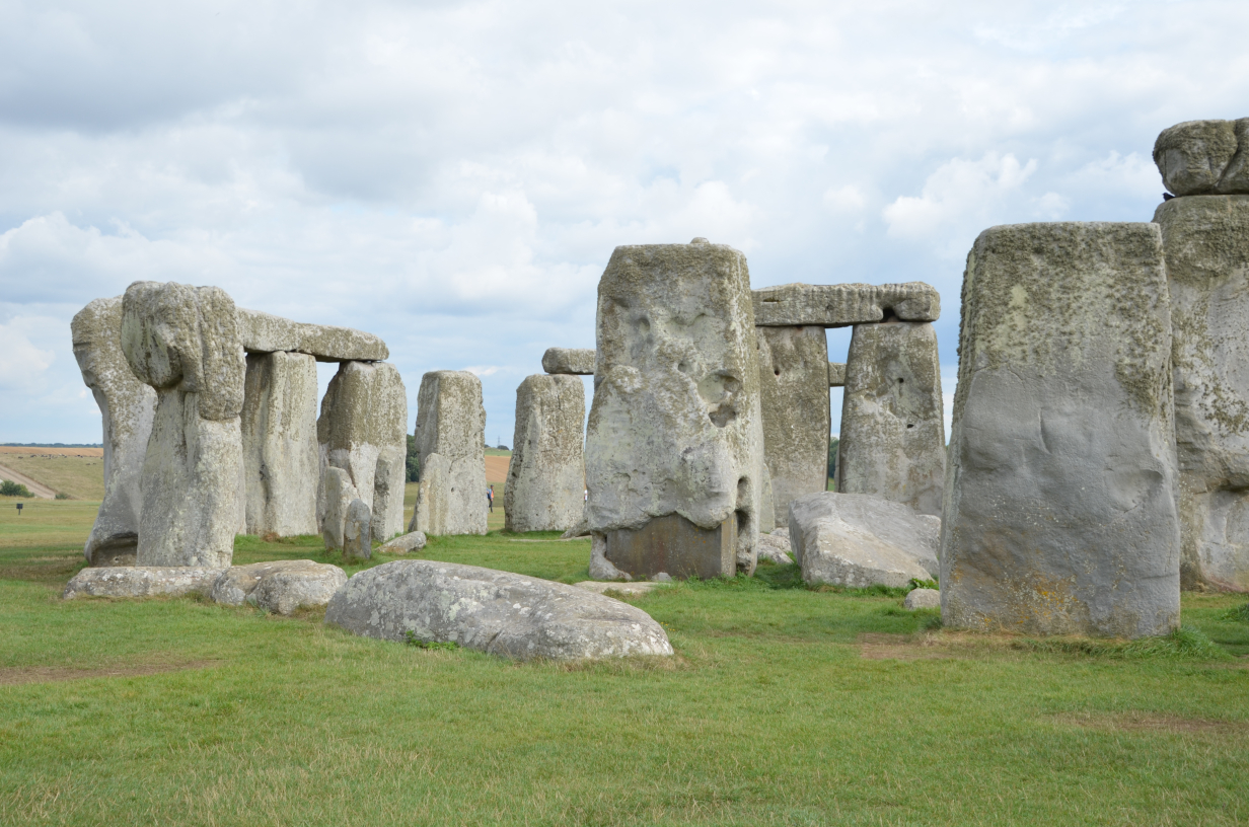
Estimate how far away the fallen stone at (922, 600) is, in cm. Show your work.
Endpoints: (904, 600), (940, 597)
Real size ≈ 31.0 cm
Size in pixels = √((940 - 904)² + (600 - 597)²) = 36 px
Focal length ≈ 1150 px
Depth = focal length · real size / size in pixels = 1150 · 31.0 / 36 = 990.3 cm
